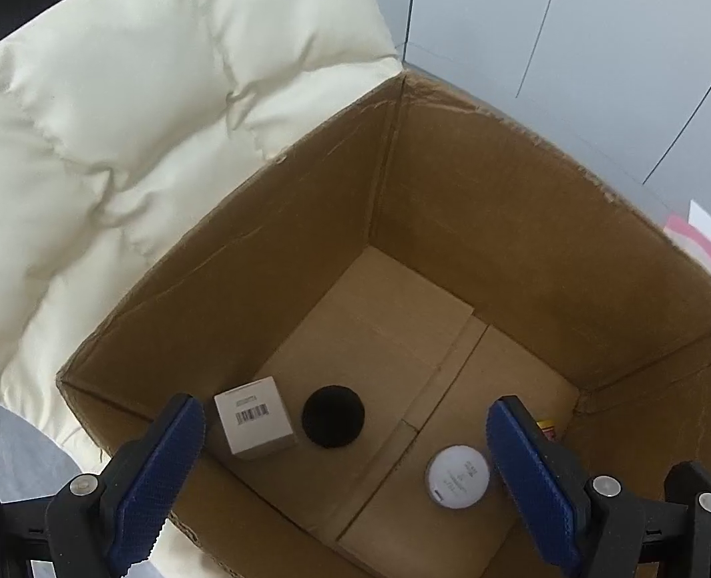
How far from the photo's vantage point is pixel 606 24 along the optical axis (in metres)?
0.72

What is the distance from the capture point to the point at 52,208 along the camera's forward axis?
0.23 m

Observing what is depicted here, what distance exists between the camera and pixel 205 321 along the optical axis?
0.23 m

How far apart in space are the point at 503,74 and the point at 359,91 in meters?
0.95

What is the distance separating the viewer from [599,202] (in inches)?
8.89

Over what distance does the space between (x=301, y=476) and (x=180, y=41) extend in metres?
0.37

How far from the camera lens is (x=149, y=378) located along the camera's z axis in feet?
0.67

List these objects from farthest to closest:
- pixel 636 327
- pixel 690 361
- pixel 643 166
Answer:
pixel 643 166 → pixel 636 327 → pixel 690 361

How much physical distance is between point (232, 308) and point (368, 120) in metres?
0.15

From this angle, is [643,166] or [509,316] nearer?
[509,316]

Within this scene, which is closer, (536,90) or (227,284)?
(227,284)

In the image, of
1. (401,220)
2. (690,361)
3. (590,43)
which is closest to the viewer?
(690,361)

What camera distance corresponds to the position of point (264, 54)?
319mm

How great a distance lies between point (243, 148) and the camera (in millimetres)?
366

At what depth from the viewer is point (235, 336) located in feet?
0.93

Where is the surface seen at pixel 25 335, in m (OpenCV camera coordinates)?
(-0.232, 0.032, 0.220)

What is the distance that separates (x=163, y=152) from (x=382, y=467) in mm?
329

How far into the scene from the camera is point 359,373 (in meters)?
0.37

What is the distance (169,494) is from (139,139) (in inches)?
11.30

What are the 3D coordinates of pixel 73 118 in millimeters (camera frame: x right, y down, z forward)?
(-204, -125, 228)

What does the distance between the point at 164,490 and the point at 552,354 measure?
37.3 centimetres

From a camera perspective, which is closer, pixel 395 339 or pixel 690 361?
pixel 690 361

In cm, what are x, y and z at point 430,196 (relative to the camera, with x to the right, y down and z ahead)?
(6.1, -7.4, 32.1)
